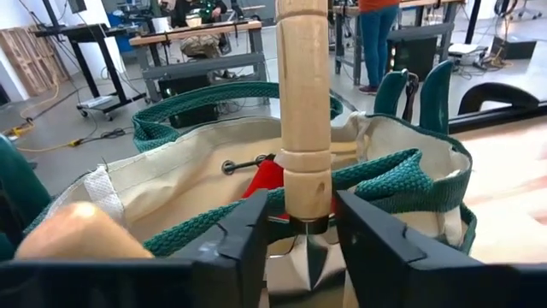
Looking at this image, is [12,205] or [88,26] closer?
[12,205]

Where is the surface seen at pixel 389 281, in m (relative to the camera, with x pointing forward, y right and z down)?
(0.063, 0.026, 0.029)

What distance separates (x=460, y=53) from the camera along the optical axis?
354.7 centimetres

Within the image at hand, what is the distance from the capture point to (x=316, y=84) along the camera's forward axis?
87 mm

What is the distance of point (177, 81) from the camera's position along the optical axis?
255.7 centimetres

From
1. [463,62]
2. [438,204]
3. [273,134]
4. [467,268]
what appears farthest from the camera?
[463,62]

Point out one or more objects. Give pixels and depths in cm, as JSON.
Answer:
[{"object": "trowel", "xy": [304, 102], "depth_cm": 8.7}]

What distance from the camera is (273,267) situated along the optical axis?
97 mm

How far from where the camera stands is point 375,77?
3.141m

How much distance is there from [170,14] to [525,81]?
381.4cm

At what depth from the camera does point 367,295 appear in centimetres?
7.5

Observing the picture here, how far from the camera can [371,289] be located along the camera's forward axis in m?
0.072

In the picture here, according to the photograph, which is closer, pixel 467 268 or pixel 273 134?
pixel 467 268

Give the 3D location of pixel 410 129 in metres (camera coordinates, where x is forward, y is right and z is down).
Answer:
(0.154, 0.076, -0.015)

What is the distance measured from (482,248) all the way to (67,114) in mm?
4264

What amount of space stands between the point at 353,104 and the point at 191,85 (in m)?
1.651

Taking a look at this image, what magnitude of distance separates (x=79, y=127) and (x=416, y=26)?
12.891 ft

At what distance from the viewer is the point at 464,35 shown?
13.374 ft
